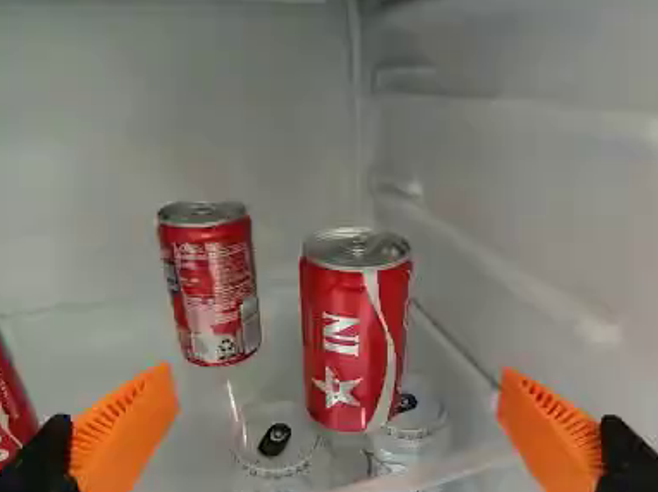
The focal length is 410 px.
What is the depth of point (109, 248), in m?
0.36
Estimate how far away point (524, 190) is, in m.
0.22
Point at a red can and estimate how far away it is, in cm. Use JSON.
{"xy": [353, 269], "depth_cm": 18.8}
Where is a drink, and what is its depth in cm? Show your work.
Pixel: (205, 239)
Opposite edges: (168, 286), (254, 278)
Apparent span = √((254 - 168)² + (286 - 278)²) = 86 px
Real span ≈ 5.3 cm
Depth = focal length × real span / apparent span = 410 × 5.3 / 86 = 25.3 cm
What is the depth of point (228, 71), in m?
0.34
